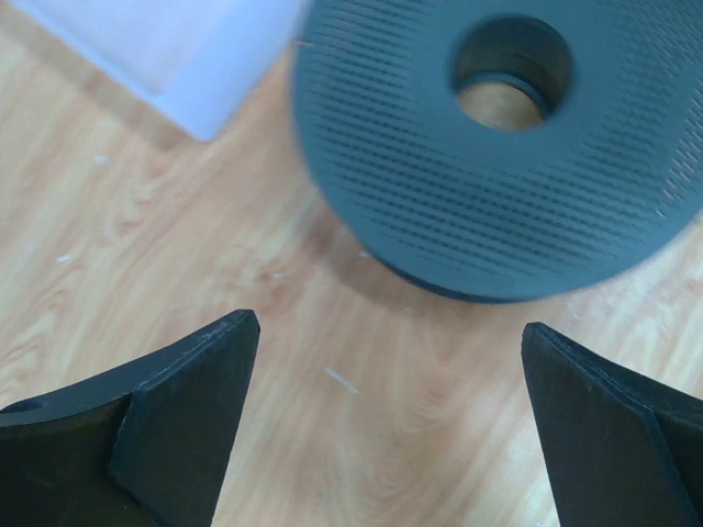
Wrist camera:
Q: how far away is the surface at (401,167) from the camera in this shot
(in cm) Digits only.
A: 20.4
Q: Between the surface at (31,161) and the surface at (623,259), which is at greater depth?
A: surface at (31,161)
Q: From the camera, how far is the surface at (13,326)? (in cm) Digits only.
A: 30.0
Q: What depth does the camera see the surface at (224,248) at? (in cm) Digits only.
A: 28.5
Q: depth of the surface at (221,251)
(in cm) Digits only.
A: 28.5
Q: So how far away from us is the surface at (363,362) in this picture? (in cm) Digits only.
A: 26.3
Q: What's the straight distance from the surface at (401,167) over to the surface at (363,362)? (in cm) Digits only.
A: 11.4
